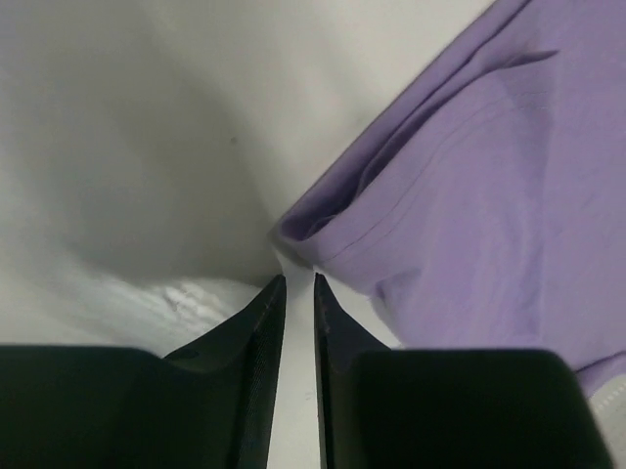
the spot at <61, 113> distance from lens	0.088 metres
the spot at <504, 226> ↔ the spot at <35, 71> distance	0.200 metres
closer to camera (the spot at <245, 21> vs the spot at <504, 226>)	the spot at <245, 21>
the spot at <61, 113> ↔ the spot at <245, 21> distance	0.050 metres
